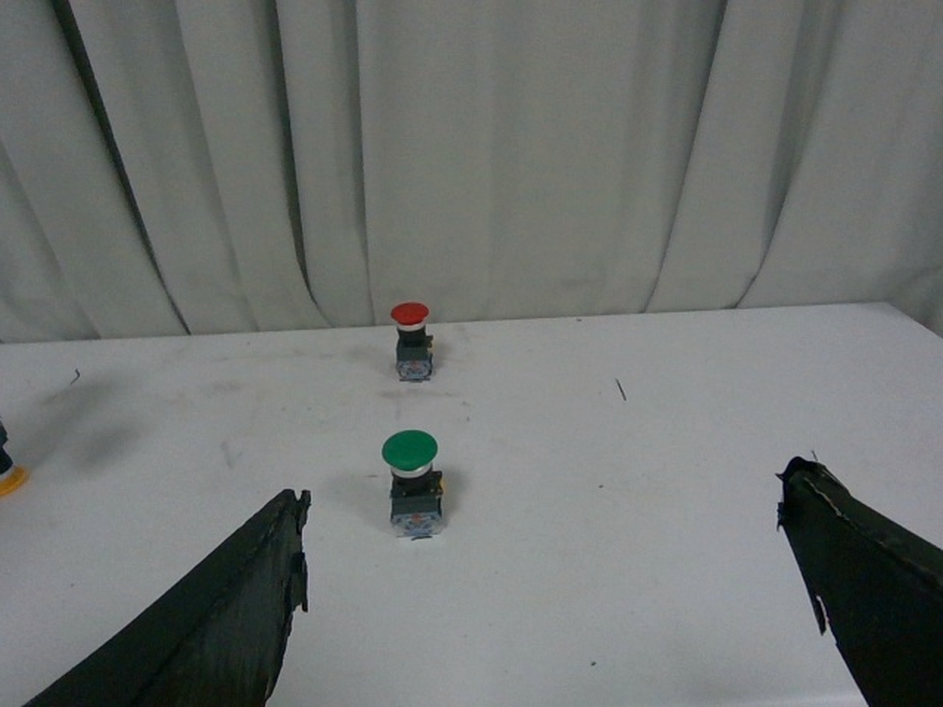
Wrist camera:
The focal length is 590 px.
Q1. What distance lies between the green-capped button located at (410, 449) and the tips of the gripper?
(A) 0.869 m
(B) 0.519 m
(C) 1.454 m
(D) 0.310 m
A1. (D)

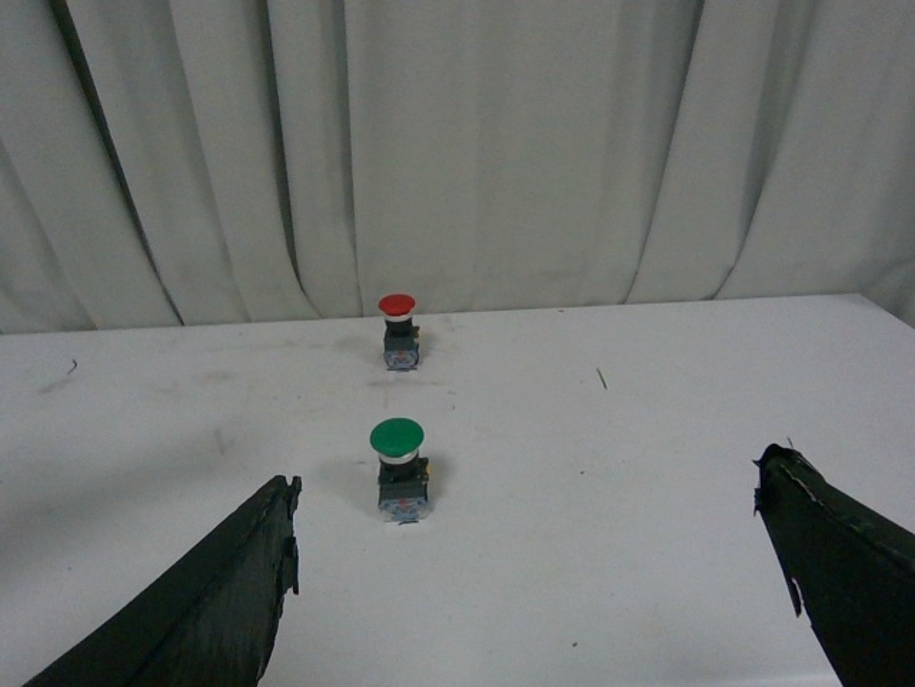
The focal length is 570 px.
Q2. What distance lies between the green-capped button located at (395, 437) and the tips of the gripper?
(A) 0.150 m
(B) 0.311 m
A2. (B)

